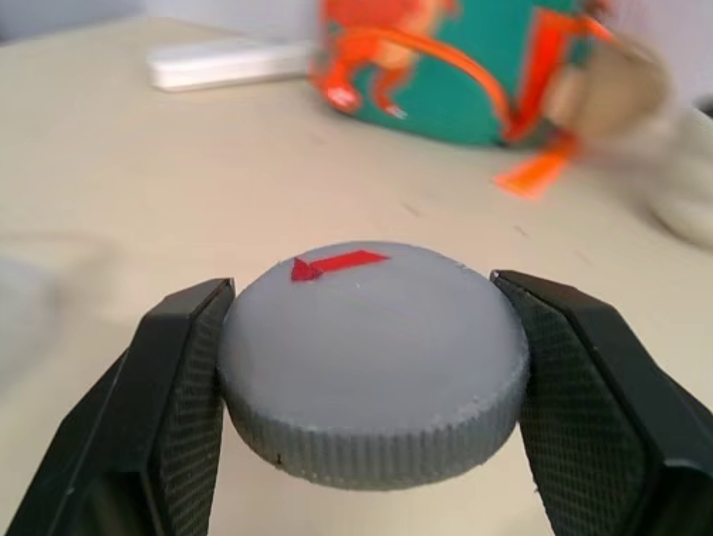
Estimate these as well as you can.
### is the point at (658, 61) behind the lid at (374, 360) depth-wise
Yep.

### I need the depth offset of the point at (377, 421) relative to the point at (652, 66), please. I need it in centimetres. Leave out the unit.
-36.9

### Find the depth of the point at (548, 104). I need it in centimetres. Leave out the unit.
47.6

